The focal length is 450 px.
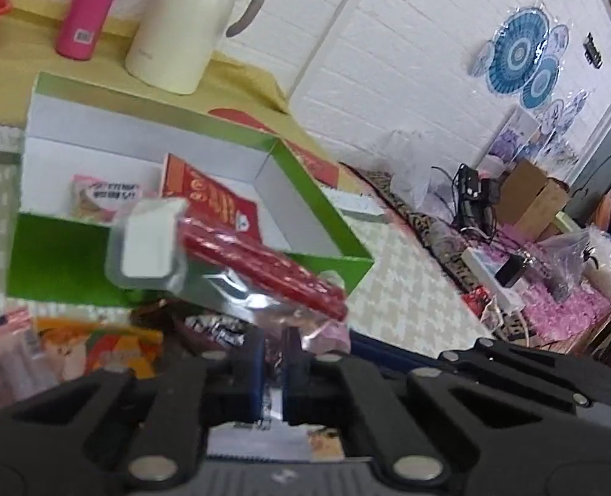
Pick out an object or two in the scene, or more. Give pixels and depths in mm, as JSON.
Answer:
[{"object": "small pink packet", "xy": [104, 194], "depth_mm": 310}, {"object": "cream thermos jug", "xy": [195, 12], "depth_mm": 599}, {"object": "green box", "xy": [62, 261], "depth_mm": 239}]

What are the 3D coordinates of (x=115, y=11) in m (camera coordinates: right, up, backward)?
(-0.314, 0.391, -0.630)

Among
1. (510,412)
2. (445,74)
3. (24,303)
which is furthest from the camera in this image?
(445,74)

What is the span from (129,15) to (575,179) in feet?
7.365

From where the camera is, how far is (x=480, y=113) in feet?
4.339

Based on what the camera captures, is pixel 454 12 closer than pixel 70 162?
No

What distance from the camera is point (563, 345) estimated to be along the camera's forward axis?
1130 millimetres

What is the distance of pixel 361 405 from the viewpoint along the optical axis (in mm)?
79

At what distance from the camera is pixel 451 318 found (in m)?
0.541

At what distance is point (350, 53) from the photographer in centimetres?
93.3

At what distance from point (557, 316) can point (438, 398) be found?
1.286 meters

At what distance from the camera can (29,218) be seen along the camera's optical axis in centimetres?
20.9

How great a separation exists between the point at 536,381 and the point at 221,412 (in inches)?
5.82

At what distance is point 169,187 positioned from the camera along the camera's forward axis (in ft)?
1.300

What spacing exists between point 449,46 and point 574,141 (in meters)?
1.204

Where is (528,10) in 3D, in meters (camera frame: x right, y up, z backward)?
(0.677, 0.700, -1.100)

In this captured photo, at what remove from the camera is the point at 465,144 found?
1.400 meters

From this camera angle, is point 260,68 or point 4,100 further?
point 260,68
